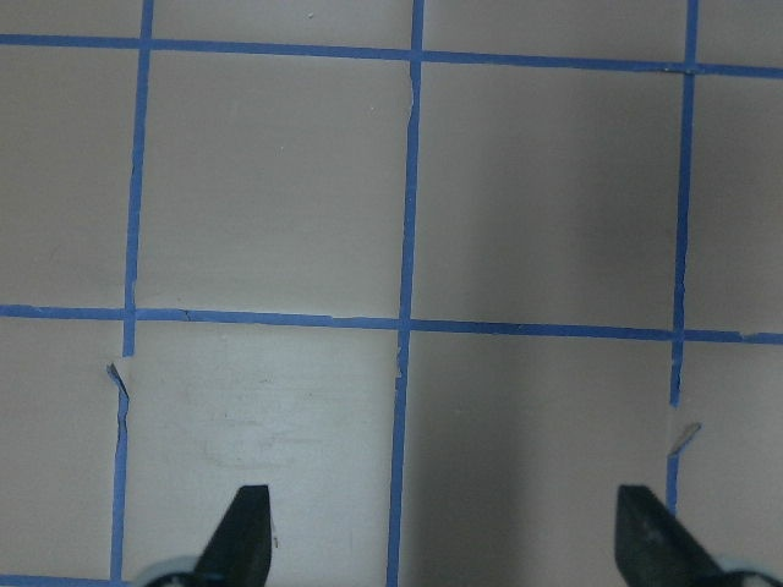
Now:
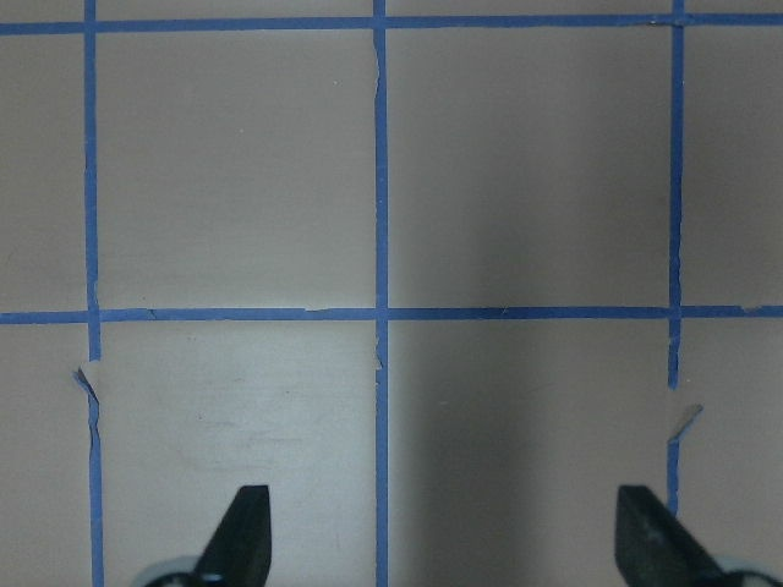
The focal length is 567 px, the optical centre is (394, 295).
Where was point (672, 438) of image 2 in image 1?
[672, 453]
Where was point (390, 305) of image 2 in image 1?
[413, 316]
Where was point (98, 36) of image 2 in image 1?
[152, 52]
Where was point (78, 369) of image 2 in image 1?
[111, 365]
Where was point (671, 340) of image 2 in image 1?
[673, 361]
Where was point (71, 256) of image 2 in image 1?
[112, 256]
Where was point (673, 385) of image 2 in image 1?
[674, 404]
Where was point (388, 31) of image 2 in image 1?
[423, 63]
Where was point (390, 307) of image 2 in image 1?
[413, 318]
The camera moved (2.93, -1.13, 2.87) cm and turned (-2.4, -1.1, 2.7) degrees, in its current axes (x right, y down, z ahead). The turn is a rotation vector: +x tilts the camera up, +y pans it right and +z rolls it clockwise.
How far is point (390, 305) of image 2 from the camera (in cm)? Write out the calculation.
In image 1: (413, 316)
Lens distortion: small
Without the rotation = (413, 316) rotated by (2.4, 1.1, -2.7) degrees = (424, 291)
Shift in x = 424 - 390 = 34 px
Pixels from centre = 424 - 394 = 30 px
Depth = (focal length · move right - pixels from centre · move ahead) / shift = (567 · 2.93 - 30 · 2.87) / 34 = (1661.31 - 86.1) / 34 = 1575.21 / 34 = 46.3 cm
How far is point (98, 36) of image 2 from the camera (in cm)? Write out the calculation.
In image 1: (152, 52)
Lens distortion: small
Without the rotation = (152, 52) rotated by (2.4, 1.1, -2.7) degrees = (149, 37)
Shift in x = 149 - 98 = 51 px
Pixels from centre = 149 - 394 = -245 px
Depth = (focal length · move right - pixels from centre · move ahead) / shift = (567 · 2.93 - (-245) · 2.87) / 51 = (1661.31 - (-703.15)) / 51 = 2364.46 / 51 = 46.4 cm
